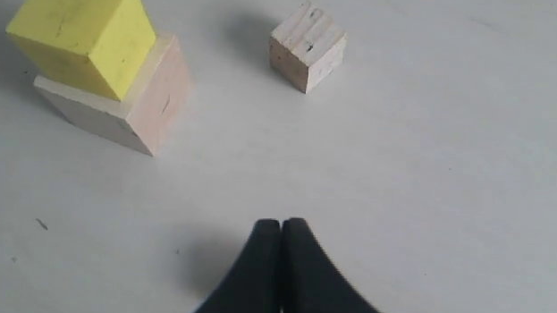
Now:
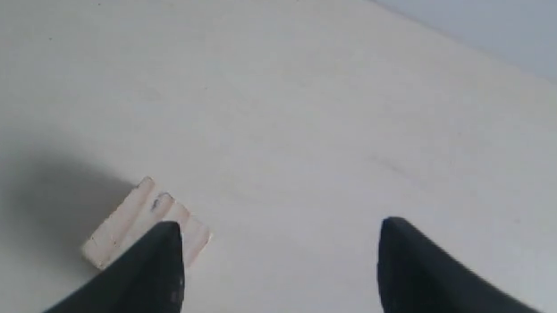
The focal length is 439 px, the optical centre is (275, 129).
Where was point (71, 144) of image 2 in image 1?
[259, 6]
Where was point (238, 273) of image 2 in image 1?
[364, 83]
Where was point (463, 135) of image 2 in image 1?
[553, 6]
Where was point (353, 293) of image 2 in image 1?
[452, 103]
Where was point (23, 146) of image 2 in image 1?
[233, 7]
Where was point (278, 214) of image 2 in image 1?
[393, 51]
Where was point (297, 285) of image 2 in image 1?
[407, 94]
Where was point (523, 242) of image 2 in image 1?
out of view
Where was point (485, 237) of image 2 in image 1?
out of view
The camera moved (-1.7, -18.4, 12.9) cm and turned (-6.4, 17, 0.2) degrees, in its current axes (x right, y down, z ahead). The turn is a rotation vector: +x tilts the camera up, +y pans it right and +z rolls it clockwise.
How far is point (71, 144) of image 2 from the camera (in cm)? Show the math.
Match in image 1: (259, 6)
Lens distortion: small
With the camera's turn undone = (259, 6) rotated by (6.4, -17, -0.2) degrees = (119, -58)
Shift in y = -58 − 144 = -202 px
Pixels from centre = -58 − 129 = -187 px
Depth = (focal length × move down − pixels from centre × move ahead) / shift = (439 × (-18.4) − (-187) × 12.9) / (-202) = (-8077.6 − (-2412.3)) / (-202) = -5665.3 / (-202) = 28.0 cm
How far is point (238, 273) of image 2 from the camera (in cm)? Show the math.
Match in image 1: (364, 83)
Lens distortion: small
With the camera's turn undone = (364, 83) rotated by (6.4, -17, -0.2) degrees = (232, 33)
Shift in y = 33 − 273 = -240 px
Pixels from centre = 33 − 129 = -96 px
Depth = (focal length × move down − pixels from centre × move ahead) / shift = (439 × (-18.4) − (-96) × 12.9) / (-240) = (-8077.6 − (-1238.4)) / (-240) = -6839.2 / (-240) = 28.5 cm
